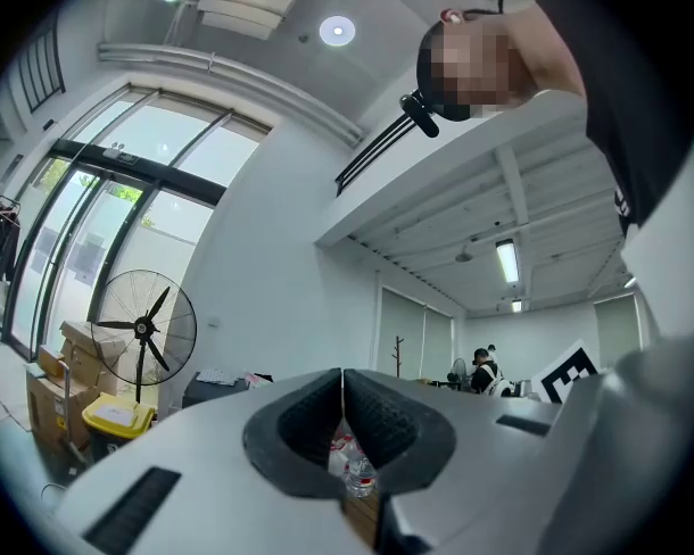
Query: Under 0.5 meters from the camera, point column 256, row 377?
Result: no
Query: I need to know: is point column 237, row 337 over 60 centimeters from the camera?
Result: yes
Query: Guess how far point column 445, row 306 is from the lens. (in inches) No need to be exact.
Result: 152 inches
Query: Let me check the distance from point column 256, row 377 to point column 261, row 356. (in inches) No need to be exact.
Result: 23 inches
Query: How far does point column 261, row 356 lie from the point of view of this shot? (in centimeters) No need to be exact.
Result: 146 centimeters
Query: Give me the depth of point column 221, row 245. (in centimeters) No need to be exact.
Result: 145 centimeters
